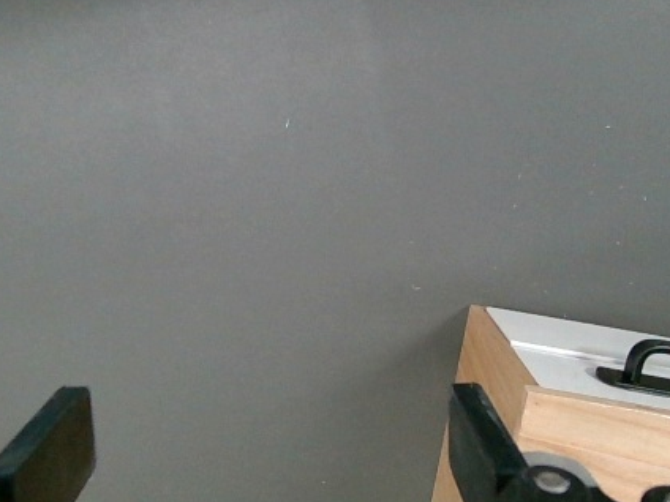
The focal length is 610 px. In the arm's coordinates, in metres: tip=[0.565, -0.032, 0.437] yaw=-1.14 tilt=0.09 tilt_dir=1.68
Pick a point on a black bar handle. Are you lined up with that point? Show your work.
Black bar handle: pixel (645, 349)
Going straight down, the gripper lands at: (340, 229)
Offset right in the picture ~ 0.225 m
Offset up in the picture ~ -0.070 m
Picture right, in the arm's axes = (cos(yaw), sin(yaw)) = (cos(-1.14), sin(-1.14)) = (0.418, -0.909)
Picture up, in the arm's axes = (-sin(yaw), cos(yaw)) = (0.909, 0.418)
Move = offset right * picture right + offset up * picture up = 0.225 * (0.418, -0.909) + (-0.070) * (0.909, 0.418) = (0.030, -0.234) m
New position = tip + move = (0.565, -0.032) + (0.030, -0.234) = (0.595, -0.266) m
Length of the move = sqrt(0.030**2 + (-0.234)**2) = 0.236 m
Lined up (within 0.02 m)? 0.236 >= 0.02, so no
